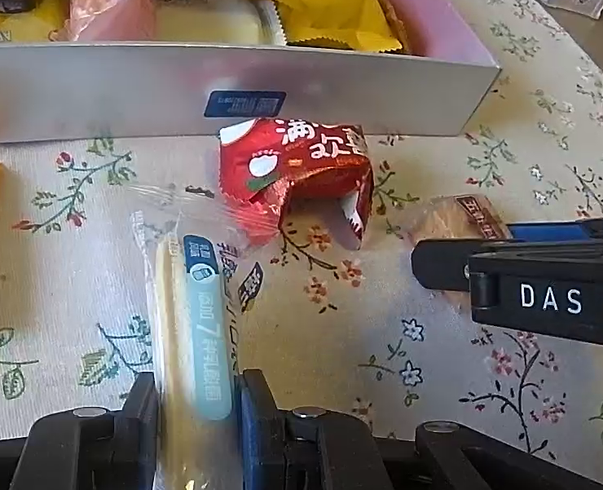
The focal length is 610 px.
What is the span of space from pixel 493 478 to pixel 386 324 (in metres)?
0.13

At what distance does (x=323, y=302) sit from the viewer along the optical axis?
0.21 meters

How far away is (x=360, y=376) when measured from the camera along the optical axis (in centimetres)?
20.0

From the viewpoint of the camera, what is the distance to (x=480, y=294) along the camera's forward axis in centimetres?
14.7

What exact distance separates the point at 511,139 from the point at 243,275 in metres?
0.19

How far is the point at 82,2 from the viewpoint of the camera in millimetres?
203

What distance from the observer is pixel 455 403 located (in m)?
0.21

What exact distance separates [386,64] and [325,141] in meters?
0.06

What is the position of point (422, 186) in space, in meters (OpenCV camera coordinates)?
(0.054, -0.026, 0.268)

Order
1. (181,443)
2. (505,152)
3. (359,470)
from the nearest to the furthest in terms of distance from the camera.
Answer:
(359,470), (181,443), (505,152)

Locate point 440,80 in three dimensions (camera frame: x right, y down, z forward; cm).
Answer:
(6.4, -7.3, 26.2)

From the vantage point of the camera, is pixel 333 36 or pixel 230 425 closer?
pixel 230 425

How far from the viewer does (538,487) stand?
8.0cm

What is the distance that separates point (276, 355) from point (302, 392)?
0.01 metres

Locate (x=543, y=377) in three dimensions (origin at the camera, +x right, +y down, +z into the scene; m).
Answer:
(0.098, 0.052, 0.227)

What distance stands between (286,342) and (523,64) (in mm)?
289

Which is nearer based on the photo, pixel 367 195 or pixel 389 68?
pixel 367 195

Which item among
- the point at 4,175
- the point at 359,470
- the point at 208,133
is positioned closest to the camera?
the point at 359,470

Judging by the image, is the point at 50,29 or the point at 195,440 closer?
the point at 195,440

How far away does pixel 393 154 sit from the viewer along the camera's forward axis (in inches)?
10.85

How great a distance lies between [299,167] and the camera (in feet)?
0.68

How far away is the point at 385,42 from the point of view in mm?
293

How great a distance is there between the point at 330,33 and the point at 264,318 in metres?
0.15
